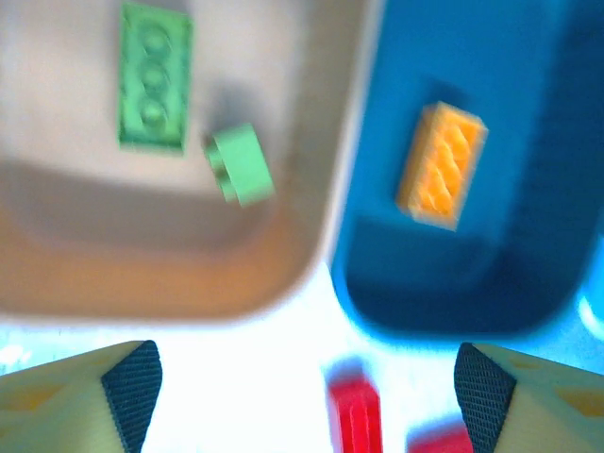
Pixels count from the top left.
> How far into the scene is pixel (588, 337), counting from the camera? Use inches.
13.2 inches
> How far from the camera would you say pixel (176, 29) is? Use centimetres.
17.1 centimetres
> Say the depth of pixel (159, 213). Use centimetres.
19.7 centimetres
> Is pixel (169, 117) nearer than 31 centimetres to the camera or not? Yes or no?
Yes
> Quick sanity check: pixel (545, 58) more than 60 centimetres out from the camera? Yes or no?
No
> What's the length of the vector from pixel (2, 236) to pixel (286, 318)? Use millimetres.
158 millimetres
